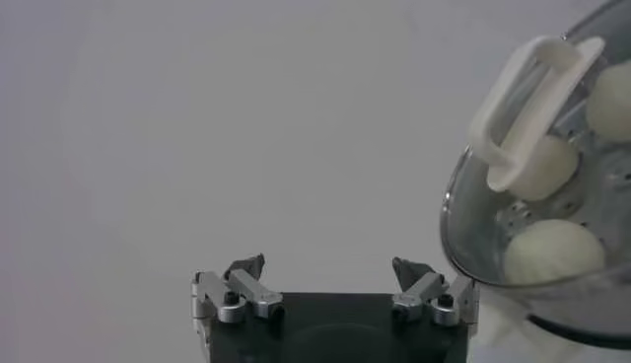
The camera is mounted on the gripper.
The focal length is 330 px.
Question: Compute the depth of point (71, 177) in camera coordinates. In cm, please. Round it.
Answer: approximately 60 cm

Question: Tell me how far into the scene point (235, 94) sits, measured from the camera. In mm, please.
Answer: approximately 590 mm

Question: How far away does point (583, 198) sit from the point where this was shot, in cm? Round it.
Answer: approximately 32 cm

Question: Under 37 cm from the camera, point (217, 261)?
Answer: no

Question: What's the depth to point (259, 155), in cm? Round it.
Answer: approximately 60 cm

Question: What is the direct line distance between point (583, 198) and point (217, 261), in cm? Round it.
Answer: approximately 57 cm

